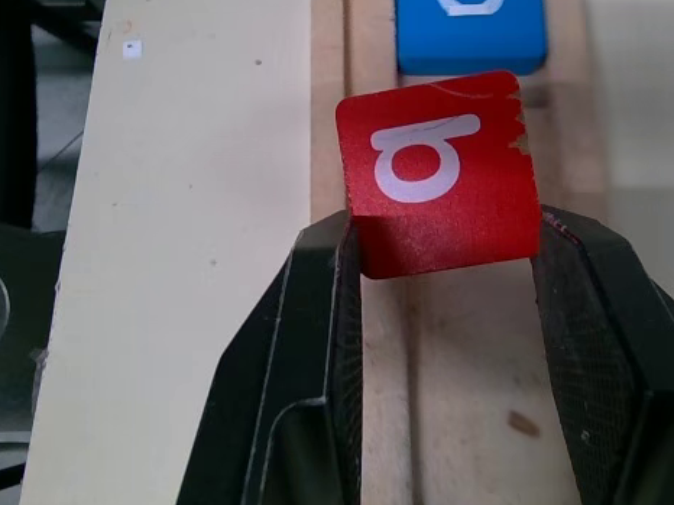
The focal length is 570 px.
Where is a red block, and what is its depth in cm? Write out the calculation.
Pixel: (437, 164)
Edge pixels: (348, 192), (530, 161)
Apparent size = sqrt((530 - 348)^2 + (192 - 161)^2) = 185 px
Physical size ≈ 3.1 cm
Depth = focal length * physical size / apparent size = 570 * 3.1 / 185 = 9.6 cm
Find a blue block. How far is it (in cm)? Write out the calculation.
Pixel: (469, 34)
Edge pixels: (397, 3), (543, 3)
Apparent size = 543 - 397 = 146 px
Physical size ≈ 3.2 cm
Depth = focal length * physical size / apparent size = 570 * 3.2 / 146 = 12.5 cm
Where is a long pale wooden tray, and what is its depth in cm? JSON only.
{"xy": [463, 456], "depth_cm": 10.9}
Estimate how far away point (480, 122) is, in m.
0.095
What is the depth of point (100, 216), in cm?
12.8
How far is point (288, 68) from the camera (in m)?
0.135
